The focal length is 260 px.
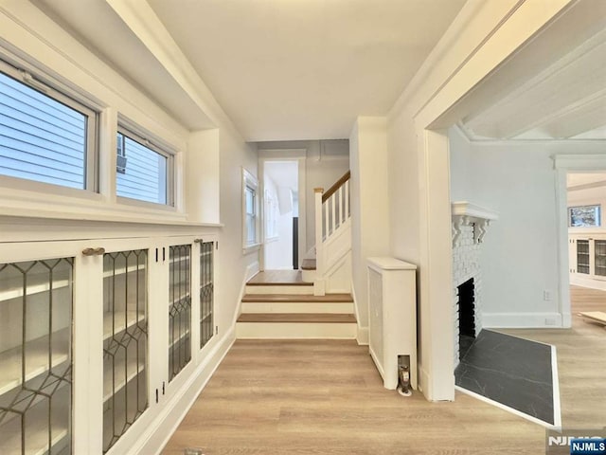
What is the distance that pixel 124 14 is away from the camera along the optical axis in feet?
3.91

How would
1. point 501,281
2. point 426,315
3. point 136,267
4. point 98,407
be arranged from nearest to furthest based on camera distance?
point 98,407 → point 136,267 → point 426,315 → point 501,281

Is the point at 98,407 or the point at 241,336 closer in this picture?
the point at 98,407

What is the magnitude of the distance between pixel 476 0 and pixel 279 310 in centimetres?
303

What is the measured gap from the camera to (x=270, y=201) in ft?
19.1

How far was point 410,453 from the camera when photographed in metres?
1.43

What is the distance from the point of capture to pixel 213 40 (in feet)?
5.15

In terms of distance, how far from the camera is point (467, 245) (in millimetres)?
2611

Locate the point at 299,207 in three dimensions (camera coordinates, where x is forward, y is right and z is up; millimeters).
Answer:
(4574, -59, 360)

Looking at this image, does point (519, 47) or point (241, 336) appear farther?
point (241, 336)

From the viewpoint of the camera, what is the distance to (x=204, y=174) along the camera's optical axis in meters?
2.46

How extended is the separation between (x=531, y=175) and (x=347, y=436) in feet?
12.2

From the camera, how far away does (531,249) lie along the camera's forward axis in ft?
10.8

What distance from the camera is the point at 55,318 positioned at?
951mm

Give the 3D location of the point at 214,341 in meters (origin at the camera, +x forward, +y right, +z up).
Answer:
(2.35, -0.81, -1.04)

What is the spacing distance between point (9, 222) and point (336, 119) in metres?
2.59

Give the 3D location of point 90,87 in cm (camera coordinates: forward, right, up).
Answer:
(135, -111, 73)

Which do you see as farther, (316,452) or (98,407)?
(316,452)

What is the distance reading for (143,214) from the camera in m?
1.83

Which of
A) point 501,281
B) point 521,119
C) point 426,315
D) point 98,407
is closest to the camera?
point 98,407

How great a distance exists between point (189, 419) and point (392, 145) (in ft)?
9.16

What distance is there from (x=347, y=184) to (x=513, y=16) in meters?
2.34

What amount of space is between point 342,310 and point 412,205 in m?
1.58
